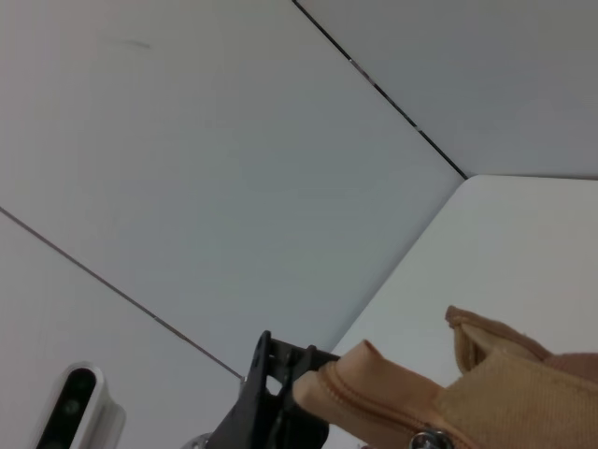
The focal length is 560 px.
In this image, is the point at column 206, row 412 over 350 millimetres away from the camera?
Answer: yes
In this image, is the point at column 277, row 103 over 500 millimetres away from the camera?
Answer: yes
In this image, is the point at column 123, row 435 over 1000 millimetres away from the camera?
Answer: no
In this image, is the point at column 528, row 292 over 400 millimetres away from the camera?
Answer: yes
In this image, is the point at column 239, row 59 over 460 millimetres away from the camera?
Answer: yes
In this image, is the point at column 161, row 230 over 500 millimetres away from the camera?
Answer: yes
